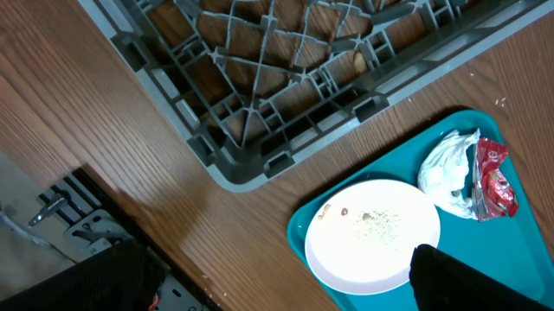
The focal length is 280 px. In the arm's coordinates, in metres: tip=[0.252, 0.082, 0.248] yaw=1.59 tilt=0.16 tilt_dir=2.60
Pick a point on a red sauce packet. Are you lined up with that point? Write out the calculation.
Red sauce packet: pixel (495, 202)
Going straight down, the gripper lands at: (259, 117)
Error right in the image ≈ 0.318 m
Error up in the image ≈ -0.113 m
Image right, in the arm's axes = (cos(yaw), sin(yaw)) = (cos(1.59), sin(1.59)) = (-0.019, 1.000)
Image up, in the arm's axes = (-sin(yaw), cos(yaw)) = (-1.000, -0.019)
Move = error right × image right + error up × image up = 0.318 × (-0.019, 1.000) + (-0.113) × (-1.000, -0.019) = (0.107, 0.320) m
Target = tip + move = (0.252, 0.082) + (0.107, 0.320) = (0.359, 0.402) m
Distance to move = √(0.107² + 0.320²) = 0.337 m
Lined up (within 0.02 m)? 0.337 ≥ 0.02, so no
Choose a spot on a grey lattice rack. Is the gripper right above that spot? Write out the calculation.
Grey lattice rack: pixel (243, 162)
Going straight down, the gripper lands at: (259, 117)
Error right in the image ≈ -0.018 m
Error up in the image ≈ -0.040 m
Image right, in the arm's axes = (cos(yaw), sin(yaw)) = (cos(1.59), sin(1.59)) = (-0.019, 1.000)
Image up, in the arm's axes = (-sin(yaw), cos(yaw)) = (-1.000, -0.019)
Move = error right × image right + error up × image up = -0.018 × (-0.019, 1.000) + (-0.040) × (-1.000, -0.019) = (0.040, -0.017) m
Target = tip + move = (0.252, 0.082) + (0.040, -0.017) = (0.292, 0.065) m
Distance to move = √(0.040² + (-0.017)²) = 0.043 m
Lined up (within 0.02 m)? 0.043 ≥ 0.02, so no
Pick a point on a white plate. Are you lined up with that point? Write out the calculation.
White plate: pixel (360, 269)
Going straight down, the gripper lands at: (259, 117)
Error right in the image ≈ 0.147 m
Error up in the image ≈ -0.226 m
Image right, in the arm's axes = (cos(yaw), sin(yaw)) = (cos(1.59), sin(1.59)) = (-0.019, 1.000)
Image up, in the arm's axes = (-sin(yaw), cos(yaw)) = (-1.000, -0.019)
Move = error right × image right + error up × image up = 0.147 × (-0.019, 1.000) + (-0.226) × (-1.000, -0.019) = (0.223, 0.151) m
Target = tip + move = (0.252, 0.082) + (0.223, 0.151) = (0.475, 0.233) m
Distance to move = √(0.223² + 0.151²) = 0.269 m
Lined up (within 0.02 m)? 0.269 ≥ 0.02, so no
